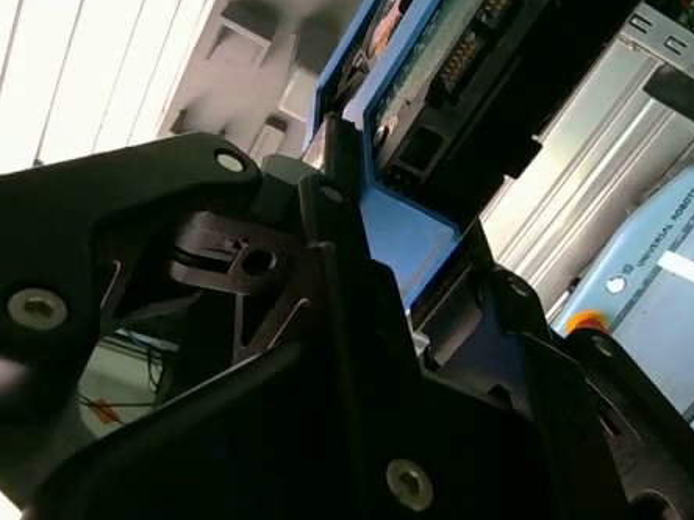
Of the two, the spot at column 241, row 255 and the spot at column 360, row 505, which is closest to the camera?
The spot at column 360, row 505.
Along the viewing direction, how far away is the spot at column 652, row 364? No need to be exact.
60 cm.
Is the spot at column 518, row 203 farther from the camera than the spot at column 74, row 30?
Yes.
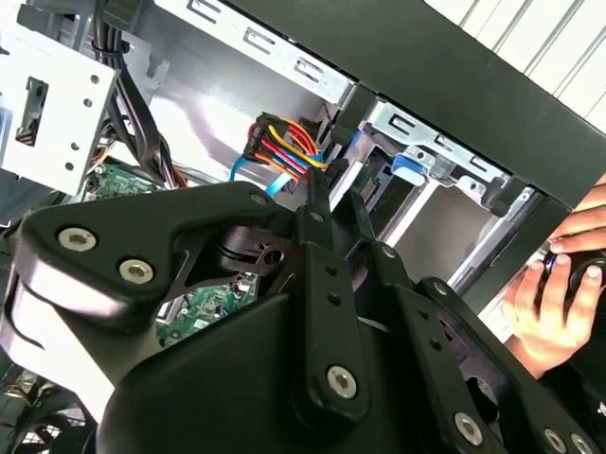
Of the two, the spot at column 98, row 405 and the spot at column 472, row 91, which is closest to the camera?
The spot at column 98, row 405.
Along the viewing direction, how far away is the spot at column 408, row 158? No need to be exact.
18 cm.
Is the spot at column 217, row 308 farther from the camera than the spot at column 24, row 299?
Yes.
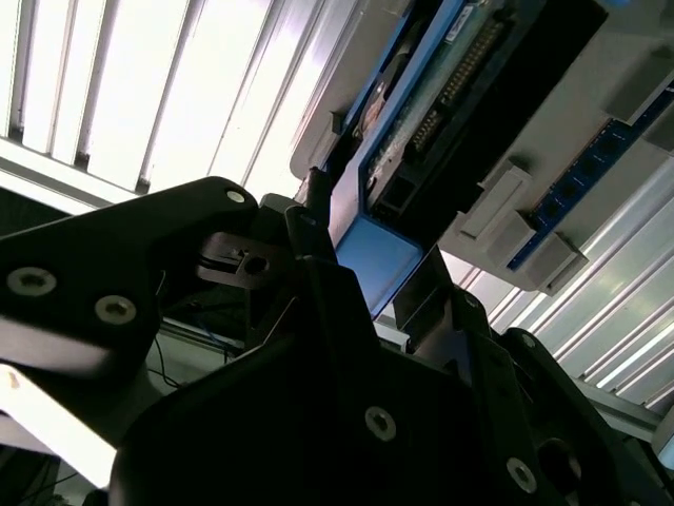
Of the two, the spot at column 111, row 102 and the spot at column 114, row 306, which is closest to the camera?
The spot at column 114, row 306.
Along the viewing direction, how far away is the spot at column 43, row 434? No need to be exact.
7 cm.
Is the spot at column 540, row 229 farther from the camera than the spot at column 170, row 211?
Yes.
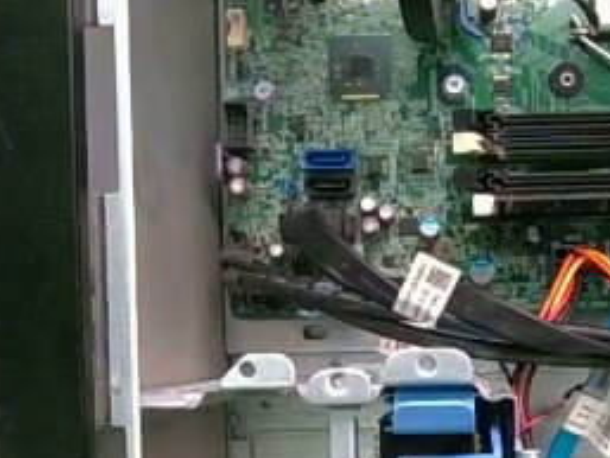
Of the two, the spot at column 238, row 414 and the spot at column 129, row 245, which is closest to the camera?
The spot at column 129, row 245.
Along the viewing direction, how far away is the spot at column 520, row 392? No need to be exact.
26 cm.
